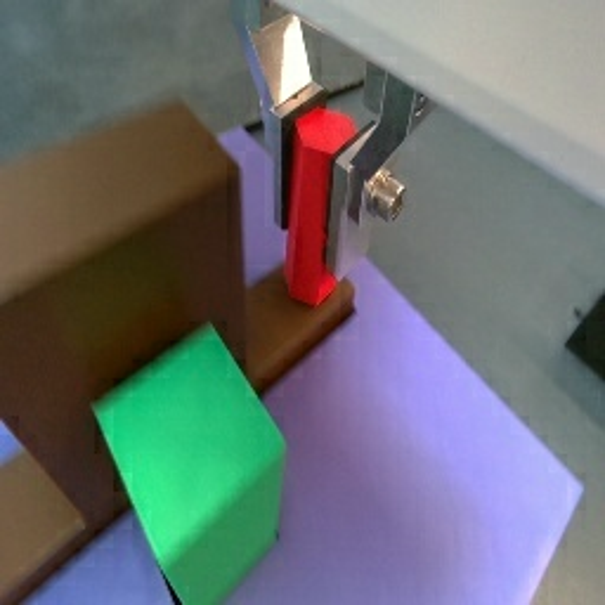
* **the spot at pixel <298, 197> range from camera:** 5.6 inches
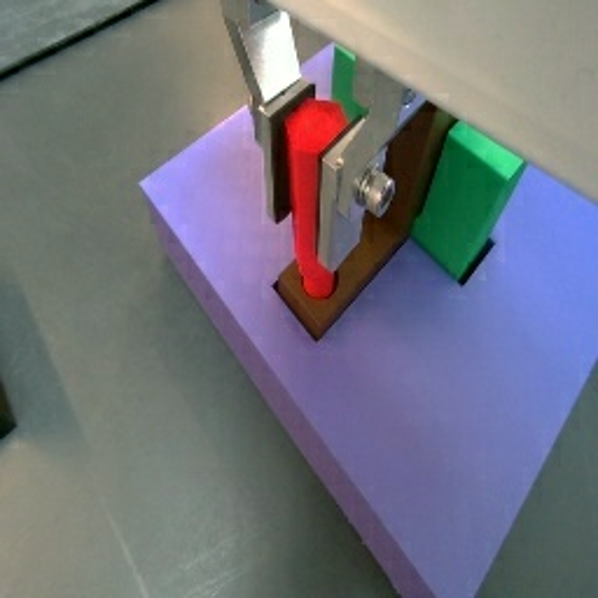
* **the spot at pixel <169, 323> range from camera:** 9.7 inches
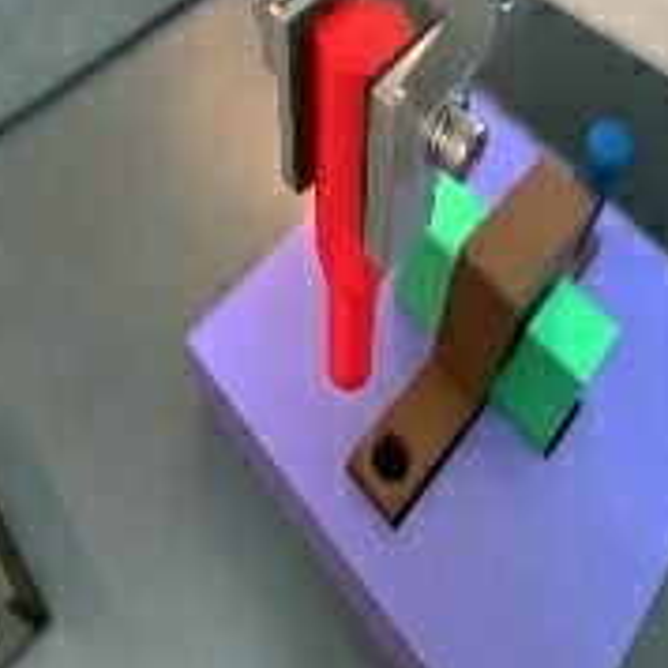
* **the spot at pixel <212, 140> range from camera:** 17.5 inches
